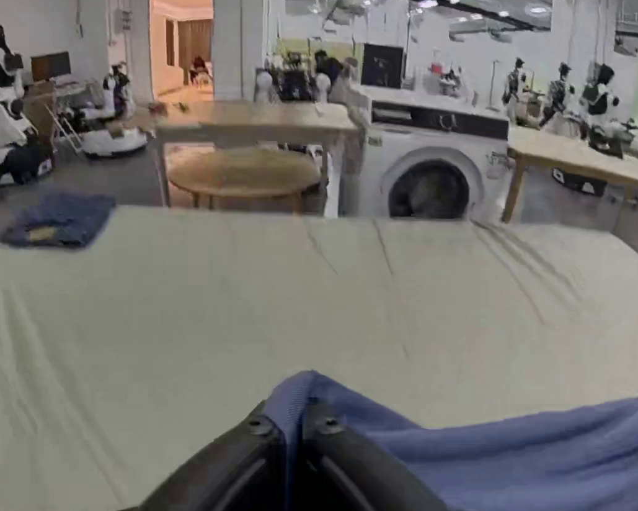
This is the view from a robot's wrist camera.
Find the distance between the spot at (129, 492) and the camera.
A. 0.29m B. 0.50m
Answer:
A. 0.29m
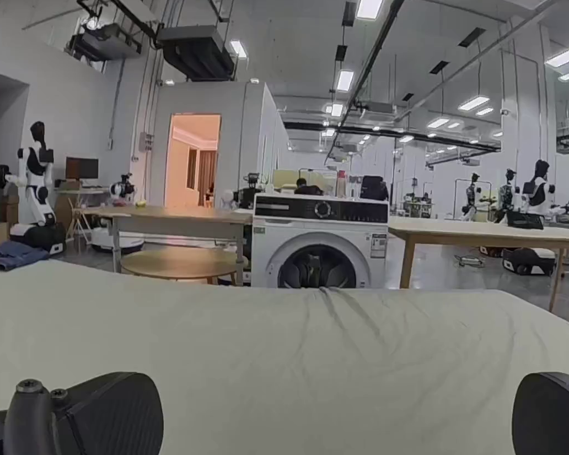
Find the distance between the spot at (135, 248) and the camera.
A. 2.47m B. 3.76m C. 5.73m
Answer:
B. 3.76m
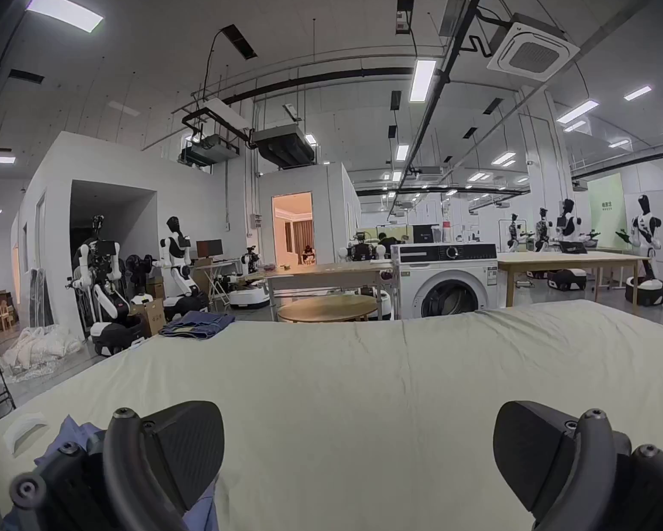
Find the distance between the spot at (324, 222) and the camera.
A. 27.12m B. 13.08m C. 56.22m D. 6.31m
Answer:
D. 6.31m
